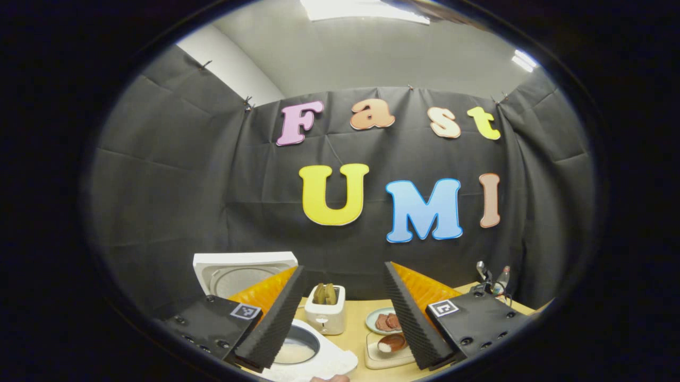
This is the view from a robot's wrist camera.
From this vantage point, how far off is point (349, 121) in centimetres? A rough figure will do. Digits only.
88
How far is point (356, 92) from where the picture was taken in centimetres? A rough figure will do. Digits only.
92
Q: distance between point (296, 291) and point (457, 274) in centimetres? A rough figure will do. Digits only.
86
